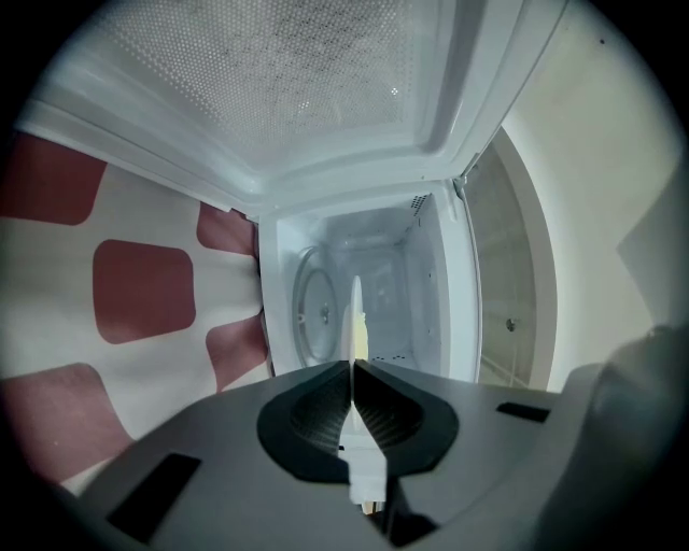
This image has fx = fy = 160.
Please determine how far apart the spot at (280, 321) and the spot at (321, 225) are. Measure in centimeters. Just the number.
15.6
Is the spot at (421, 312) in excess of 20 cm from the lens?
yep
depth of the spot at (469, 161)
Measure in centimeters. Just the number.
10.1
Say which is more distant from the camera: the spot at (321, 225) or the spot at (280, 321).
spot at (321, 225)
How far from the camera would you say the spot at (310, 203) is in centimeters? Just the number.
16.3
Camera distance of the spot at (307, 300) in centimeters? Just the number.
23.2
